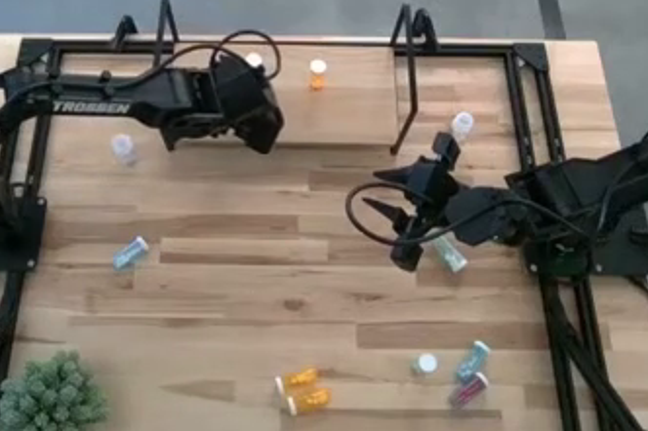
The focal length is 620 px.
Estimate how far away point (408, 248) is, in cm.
76.3
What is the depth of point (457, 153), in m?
0.823
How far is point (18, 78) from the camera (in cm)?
69.2
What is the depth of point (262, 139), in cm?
94.2
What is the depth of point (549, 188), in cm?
70.3
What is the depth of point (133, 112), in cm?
77.4
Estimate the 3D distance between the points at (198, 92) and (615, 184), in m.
0.586
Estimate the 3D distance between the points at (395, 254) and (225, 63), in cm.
37.2
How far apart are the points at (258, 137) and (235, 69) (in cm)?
10.9
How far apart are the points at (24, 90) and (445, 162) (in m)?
0.521
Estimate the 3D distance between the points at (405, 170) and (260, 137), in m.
0.230
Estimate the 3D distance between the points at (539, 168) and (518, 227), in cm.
7.8
